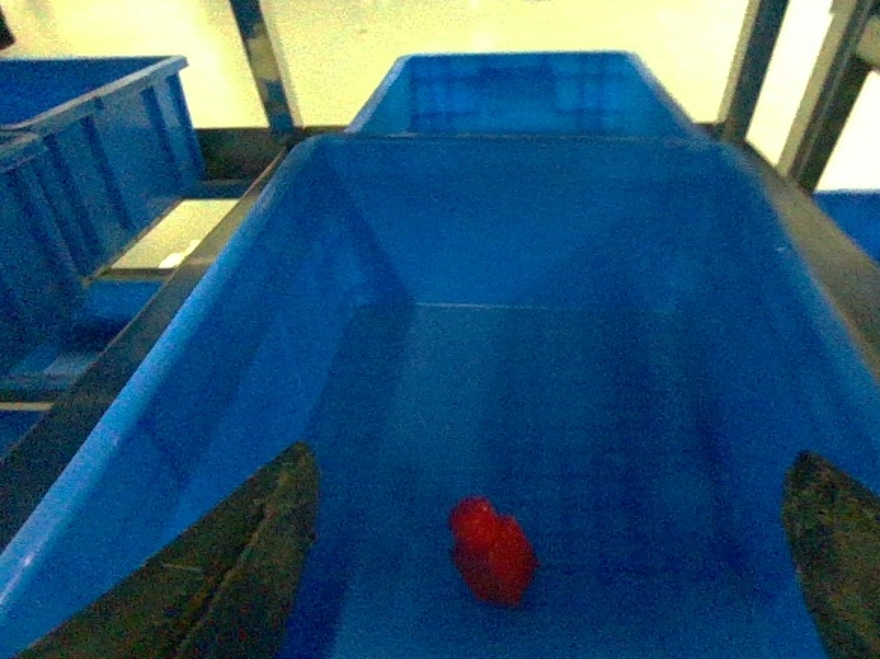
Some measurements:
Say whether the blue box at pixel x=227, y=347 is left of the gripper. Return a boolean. True
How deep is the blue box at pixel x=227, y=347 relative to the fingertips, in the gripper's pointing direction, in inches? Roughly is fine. 8 inches.
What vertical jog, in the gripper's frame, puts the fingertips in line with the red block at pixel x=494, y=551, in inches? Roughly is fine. Down: 7 inches.
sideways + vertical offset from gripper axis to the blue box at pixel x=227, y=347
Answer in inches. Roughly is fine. Left: 6 inches and down: 4 inches.
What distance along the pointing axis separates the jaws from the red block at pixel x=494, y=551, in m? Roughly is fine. 0.14 metres.
